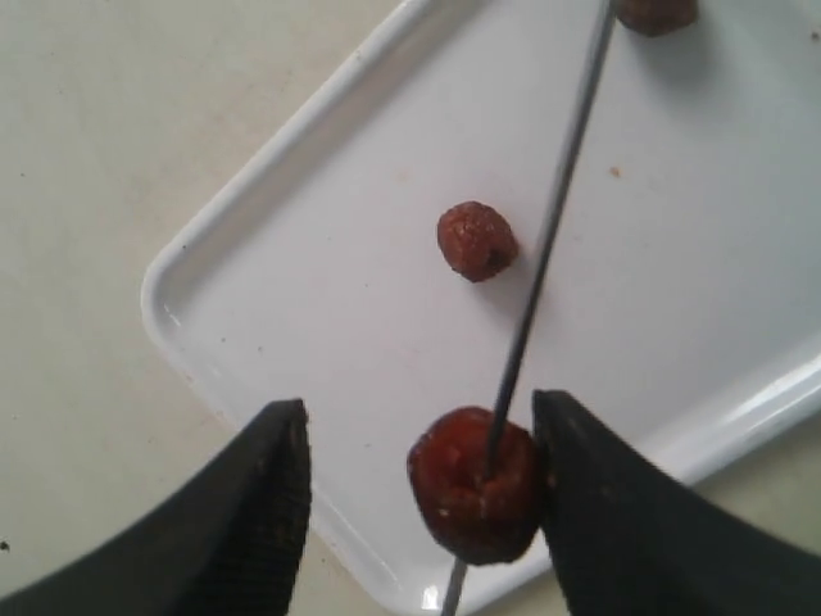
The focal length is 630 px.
From the fingertips, how far forward (along the gripper axis) is the thin metal skewer at pixel (545, 245)?
a. 114 millimetres
b. 188 millimetres
=> a
find the forward offset of the white tray at pixel (322, 295) from the fingertips along the approach axis
a. 249 millimetres
b. 131 millimetres
=> b
Determine whether the gripper is lined up with the thin metal skewer at pixel (545, 245) to a tolerance of 22 millimetres.
a. Yes
b. No
=> b
Does aligning the hand with the white tray at pixel (322, 295) involve moving right?
a. No
b. Yes
=> a
